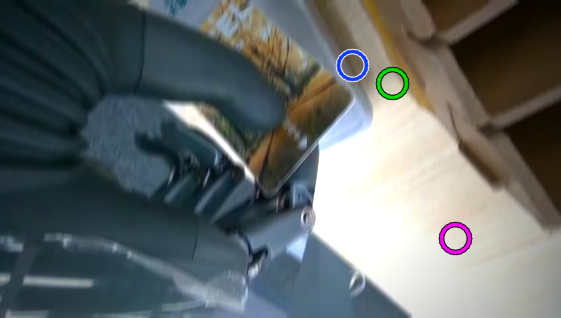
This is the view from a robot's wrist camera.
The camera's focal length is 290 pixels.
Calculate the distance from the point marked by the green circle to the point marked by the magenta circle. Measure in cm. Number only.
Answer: 17.8
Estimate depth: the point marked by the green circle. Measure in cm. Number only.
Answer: 19.1
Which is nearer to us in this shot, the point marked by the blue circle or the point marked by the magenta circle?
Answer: point marked by the blue circle
